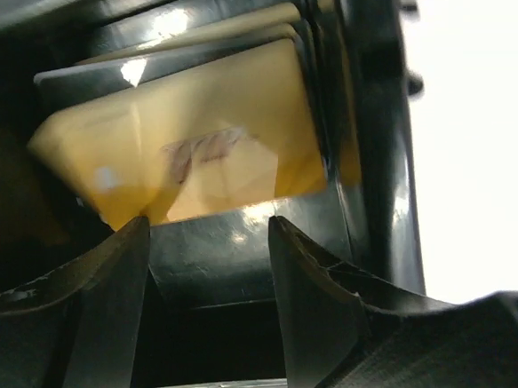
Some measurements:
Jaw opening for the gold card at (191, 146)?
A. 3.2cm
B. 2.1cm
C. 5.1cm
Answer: C.
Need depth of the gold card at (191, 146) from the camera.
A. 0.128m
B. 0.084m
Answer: A.
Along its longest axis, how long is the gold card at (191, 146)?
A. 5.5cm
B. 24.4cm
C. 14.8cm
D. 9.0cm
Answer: D.
